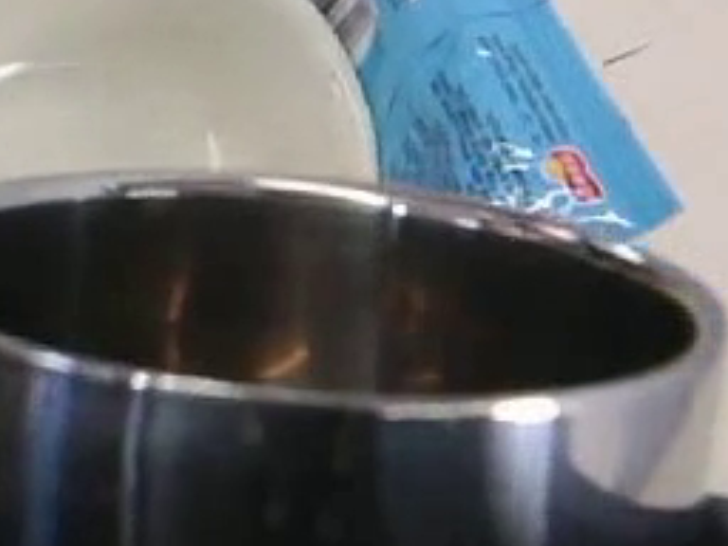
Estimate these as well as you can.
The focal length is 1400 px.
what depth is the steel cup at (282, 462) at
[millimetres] 84 millimeters.
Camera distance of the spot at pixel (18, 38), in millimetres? 329 millimeters.
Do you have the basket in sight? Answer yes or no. No.
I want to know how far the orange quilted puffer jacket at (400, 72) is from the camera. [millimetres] Orange quilted puffer jacket not found.
